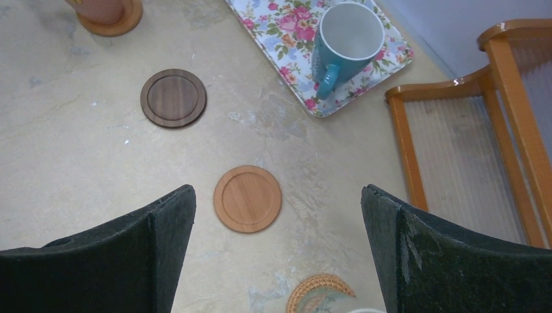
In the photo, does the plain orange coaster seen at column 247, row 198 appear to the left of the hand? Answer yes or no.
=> Yes.
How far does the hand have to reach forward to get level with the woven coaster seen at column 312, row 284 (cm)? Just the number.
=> 2.1
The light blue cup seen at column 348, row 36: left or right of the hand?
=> right
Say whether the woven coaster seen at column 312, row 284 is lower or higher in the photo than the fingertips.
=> Lower.
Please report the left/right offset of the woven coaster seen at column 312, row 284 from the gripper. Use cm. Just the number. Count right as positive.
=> 4.2
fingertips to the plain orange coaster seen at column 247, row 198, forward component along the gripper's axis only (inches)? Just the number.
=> 4.5
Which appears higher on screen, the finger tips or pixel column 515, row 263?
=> The finger tips.
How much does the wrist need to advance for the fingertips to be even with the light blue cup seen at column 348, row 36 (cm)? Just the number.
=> 28.6
